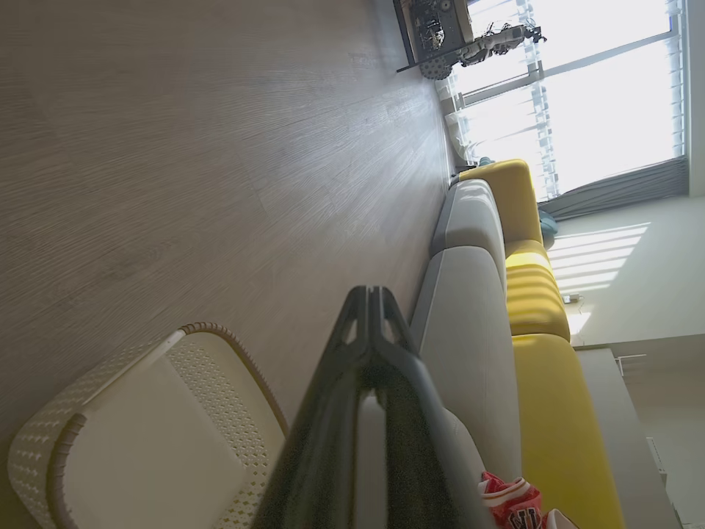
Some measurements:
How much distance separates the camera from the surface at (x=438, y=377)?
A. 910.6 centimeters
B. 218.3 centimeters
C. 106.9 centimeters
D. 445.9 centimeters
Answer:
C
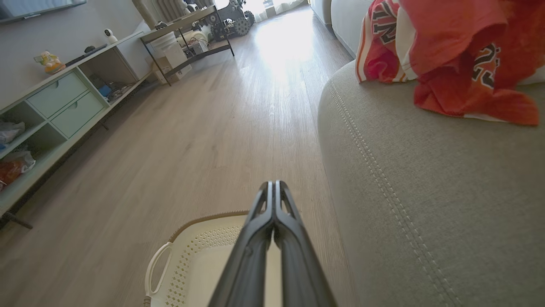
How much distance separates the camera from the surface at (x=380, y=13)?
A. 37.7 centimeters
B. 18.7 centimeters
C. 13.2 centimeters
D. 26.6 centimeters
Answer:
D
